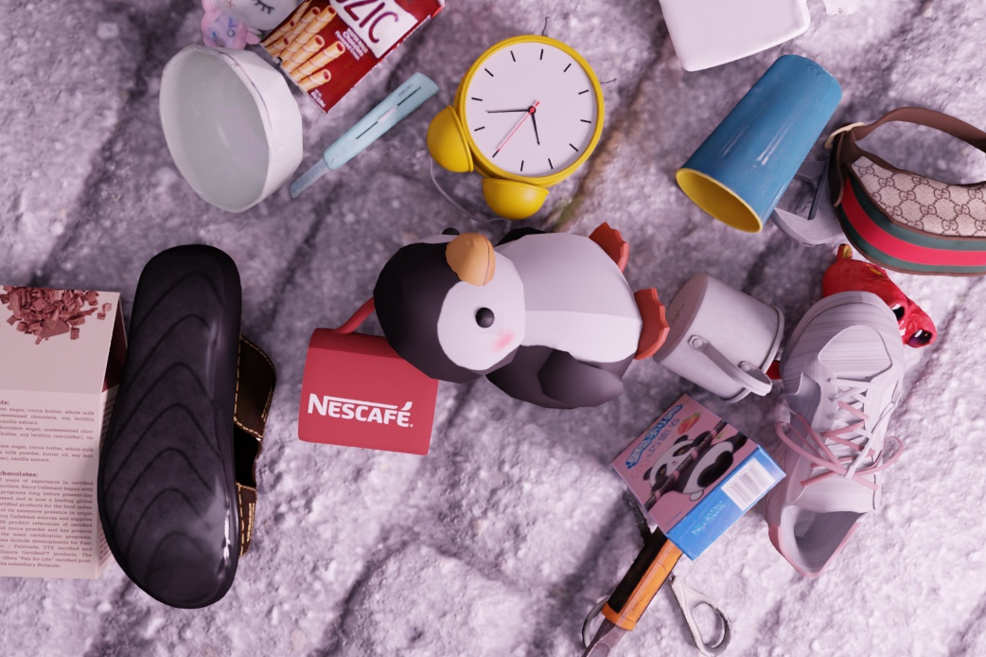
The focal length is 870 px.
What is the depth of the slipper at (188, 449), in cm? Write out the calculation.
Edges: (213, 247), (158, 601)
Actual span across the line of sight ≈ 26.9 cm
Span in pixels = √((213 − 158)² + (601 − 247)²) = 358 px
Distance from the camera = focal length × actual span / span in pixels = 870 × 26.9 / 358 = 65.4 cm
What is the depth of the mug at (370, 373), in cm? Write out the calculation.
Edges: (368, 299), (368, 449)
Actual span across the line of sight ≈ 11.3 cm
Span in pixels = 449 − 299 = 150 px
Distance from the camera = focal length × actual span / span in pixels = 870 × 11.3 / 150 = 65.5 cm
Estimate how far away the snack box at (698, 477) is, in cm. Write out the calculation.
Edges: (648, 523), (744, 434)
Actual span across the line of sight ≈ 9.8 cm
Span in pixels = √((744 − 648)² + (523 − 434)²) = 131 px
Distance from the camera = focal length × actual span / span in pixels = 870 × 9.8 / 131 = 65.1 cm
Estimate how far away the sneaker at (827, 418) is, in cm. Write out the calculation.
Edges: (846, 292), (818, 574)
Actual span across the line of sight ≈ 21.1 cm
Span in pixels = √((846 − 818)² + (574 − 292)²) = 283 px
Distance from the camera = focal length × actual span / span in pixels = 870 × 21.1 / 283 = 64.9 cm
